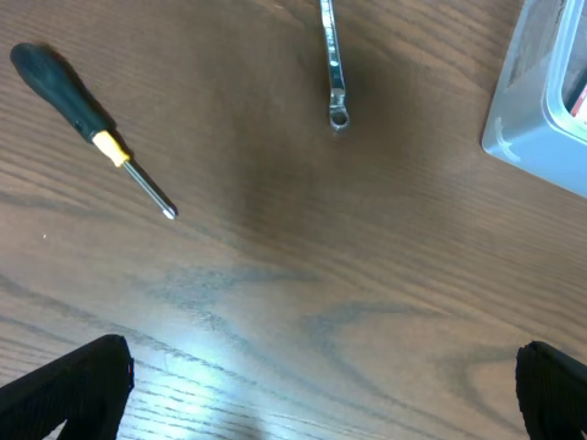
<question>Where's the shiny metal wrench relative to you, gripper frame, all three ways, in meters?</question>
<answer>0.010 m right, 0.015 m up and 0.233 m forward from the fingertips.</answer>
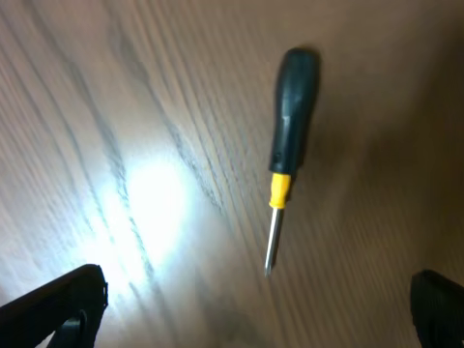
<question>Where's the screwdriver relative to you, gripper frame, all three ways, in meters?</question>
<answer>0.025 m right, 0.045 m up and 0.127 m forward from the fingertips.</answer>
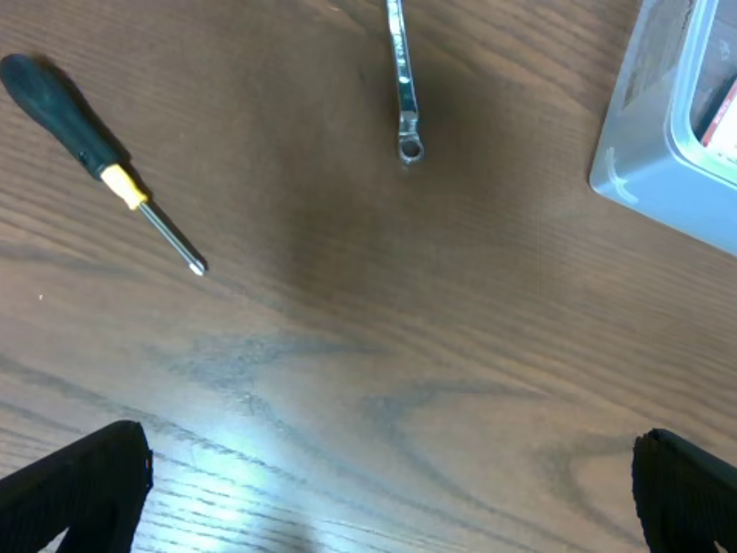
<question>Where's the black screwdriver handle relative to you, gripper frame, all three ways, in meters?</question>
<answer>0.184 m left, 0.046 m up and 0.201 m forward from the fingertips.</answer>
